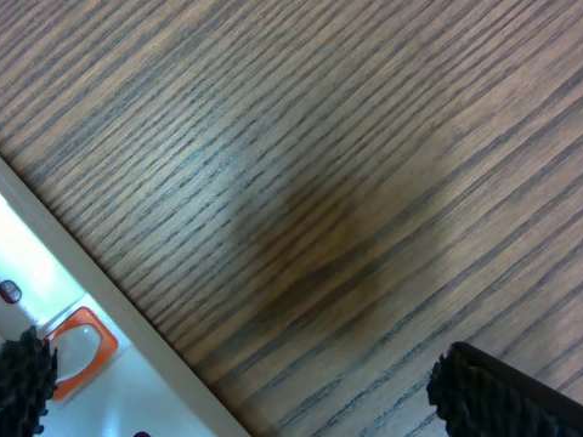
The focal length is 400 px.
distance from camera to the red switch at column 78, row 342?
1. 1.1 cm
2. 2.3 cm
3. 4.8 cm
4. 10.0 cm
4. 10.0 cm
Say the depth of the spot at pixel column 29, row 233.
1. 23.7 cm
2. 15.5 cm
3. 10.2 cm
3. 10.2 cm
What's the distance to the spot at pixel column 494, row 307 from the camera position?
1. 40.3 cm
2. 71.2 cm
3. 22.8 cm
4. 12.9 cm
4. 12.9 cm
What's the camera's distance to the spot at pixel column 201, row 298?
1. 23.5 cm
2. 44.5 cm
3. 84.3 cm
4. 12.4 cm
4. 12.4 cm
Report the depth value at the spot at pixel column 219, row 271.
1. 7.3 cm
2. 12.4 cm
2. 12.4 cm
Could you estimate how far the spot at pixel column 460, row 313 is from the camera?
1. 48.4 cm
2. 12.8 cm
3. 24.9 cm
2. 12.8 cm
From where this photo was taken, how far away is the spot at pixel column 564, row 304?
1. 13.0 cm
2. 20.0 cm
1. 13.0 cm
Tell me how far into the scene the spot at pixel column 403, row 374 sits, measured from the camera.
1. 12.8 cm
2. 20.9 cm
1. 12.8 cm
